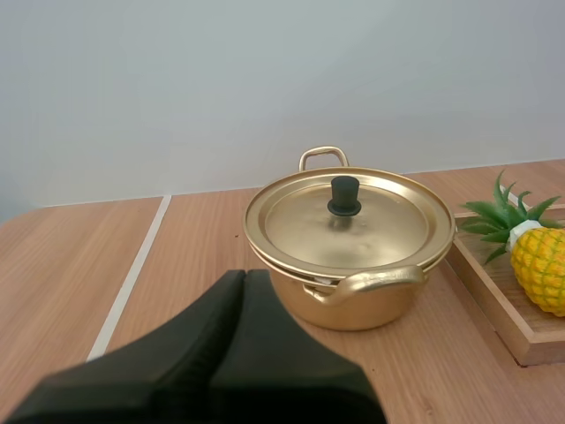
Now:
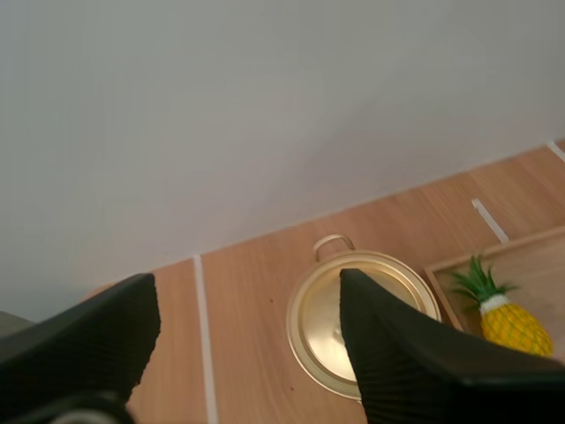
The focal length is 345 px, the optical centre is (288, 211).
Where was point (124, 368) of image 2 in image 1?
on the gripper
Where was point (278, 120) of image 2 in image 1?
[292, 18]
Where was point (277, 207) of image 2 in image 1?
[271, 147]
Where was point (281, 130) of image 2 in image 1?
[292, 32]
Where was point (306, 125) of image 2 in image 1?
[320, 35]
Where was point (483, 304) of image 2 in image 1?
[512, 230]
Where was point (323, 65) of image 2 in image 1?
out of view
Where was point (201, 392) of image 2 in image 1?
[105, 307]
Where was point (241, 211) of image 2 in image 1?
[231, 139]
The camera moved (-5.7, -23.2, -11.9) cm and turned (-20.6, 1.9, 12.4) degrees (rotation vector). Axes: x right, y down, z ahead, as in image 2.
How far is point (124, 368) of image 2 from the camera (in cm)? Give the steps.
Same point in image 1: it moves with the camera, so can't triangulate
Depth by eye ≈ 9.8 cm
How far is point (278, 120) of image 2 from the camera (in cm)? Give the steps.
Same point in image 1: (292, 18)
Lens distortion: small
With the camera's turn undone = (292, 18) rotated by (20.6, -1.9, -12.4) degrees = (207, -190)
Disparity in y = -190 - 120 = -310 px
Pixels from centre = -190 - 211 = -401 px
Depth = (focal length × move down - pixels from centre × move ahead) / disparity = (345 × (-23.2) - (-401) × (-11.9)) / (-310) = (-8004 - 4771.9) / (-310) = -12775.9 / (-310) = 41.2 cm
